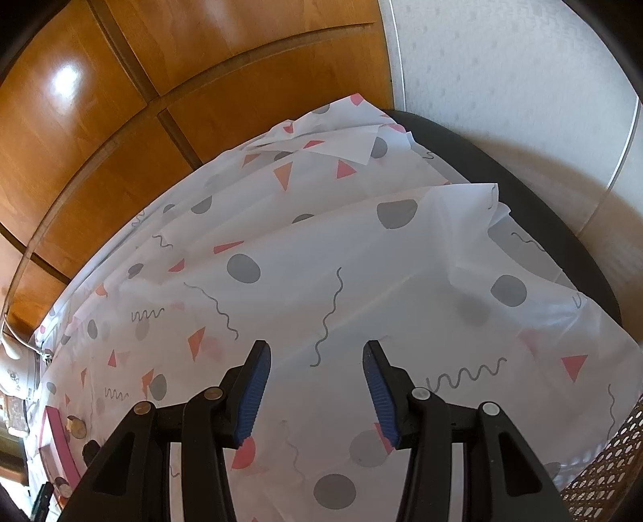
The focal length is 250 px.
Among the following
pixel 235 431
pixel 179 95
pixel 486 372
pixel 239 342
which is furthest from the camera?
pixel 179 95

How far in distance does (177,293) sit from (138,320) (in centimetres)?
8.6

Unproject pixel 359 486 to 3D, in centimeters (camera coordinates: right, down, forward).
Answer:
(3.2, 15.2, 13.2)

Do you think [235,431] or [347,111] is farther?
[347,111]

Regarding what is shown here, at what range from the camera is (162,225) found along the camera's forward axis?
314mm

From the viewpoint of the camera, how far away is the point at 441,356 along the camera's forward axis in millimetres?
165

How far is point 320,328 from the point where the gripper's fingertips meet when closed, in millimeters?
71

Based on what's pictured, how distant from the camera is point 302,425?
0.166 metres

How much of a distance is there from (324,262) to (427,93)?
0.382 meters

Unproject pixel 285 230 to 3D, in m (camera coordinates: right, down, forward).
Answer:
(-0.025, -0.040, 0.198)

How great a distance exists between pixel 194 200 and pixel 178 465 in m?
0.349

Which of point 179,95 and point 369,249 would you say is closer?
point 369,249

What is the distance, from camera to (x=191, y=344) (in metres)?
0.224

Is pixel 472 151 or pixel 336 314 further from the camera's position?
pixel 472 151

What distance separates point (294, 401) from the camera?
17.7cm

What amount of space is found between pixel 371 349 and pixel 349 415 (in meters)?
0.091

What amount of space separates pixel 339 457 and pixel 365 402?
48 millimetres

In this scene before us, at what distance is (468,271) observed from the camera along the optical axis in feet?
0.527

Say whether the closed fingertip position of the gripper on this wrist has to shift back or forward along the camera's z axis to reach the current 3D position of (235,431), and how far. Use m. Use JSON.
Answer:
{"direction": "back", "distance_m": 0.067}

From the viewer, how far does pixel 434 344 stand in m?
0.171

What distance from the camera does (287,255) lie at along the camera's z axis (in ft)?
0.663

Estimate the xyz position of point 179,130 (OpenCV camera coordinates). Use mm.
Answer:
(-207, -227, 283)

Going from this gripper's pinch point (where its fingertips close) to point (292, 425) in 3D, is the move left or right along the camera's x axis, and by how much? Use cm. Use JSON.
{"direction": "left", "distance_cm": 1.9}

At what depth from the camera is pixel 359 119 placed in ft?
0.894

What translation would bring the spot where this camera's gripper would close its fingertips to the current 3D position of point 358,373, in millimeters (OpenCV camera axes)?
(31, 35, 47)

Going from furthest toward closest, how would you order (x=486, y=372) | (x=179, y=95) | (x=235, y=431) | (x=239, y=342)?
(x=179, y=95), (x=239, y=342), (x=486, y=372), (x=235, y=431)

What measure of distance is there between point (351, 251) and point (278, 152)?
210 mm
